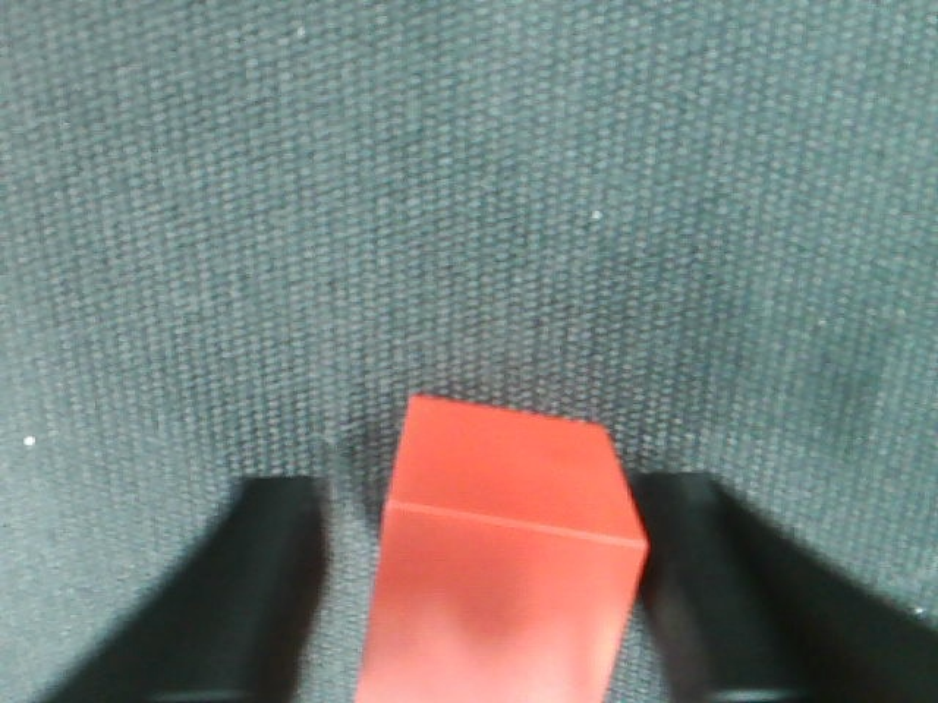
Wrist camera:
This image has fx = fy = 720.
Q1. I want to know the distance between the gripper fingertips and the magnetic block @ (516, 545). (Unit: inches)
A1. 1.1in

